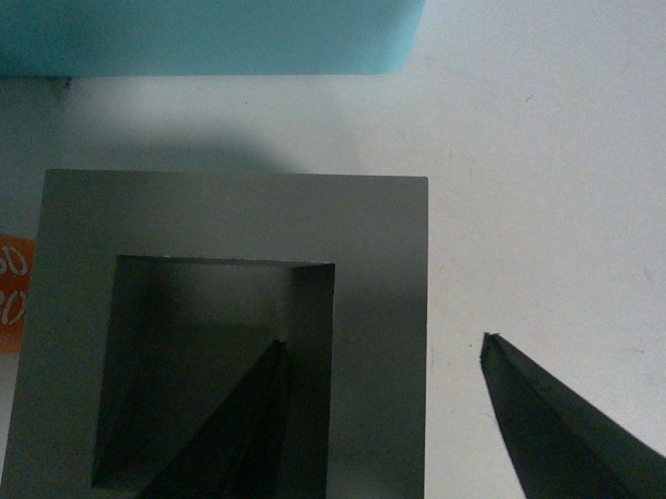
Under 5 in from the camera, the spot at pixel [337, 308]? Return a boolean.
true

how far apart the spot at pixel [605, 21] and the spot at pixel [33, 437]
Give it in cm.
Approximately 24 cm.

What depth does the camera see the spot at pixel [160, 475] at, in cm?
The camera is 6 cm from the spot at pixel [160, 475].

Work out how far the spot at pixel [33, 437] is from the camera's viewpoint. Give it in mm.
That's 86 mm.

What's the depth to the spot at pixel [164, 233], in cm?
About 9 cm.

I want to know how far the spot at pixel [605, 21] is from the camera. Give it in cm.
Roughly 18 cm.

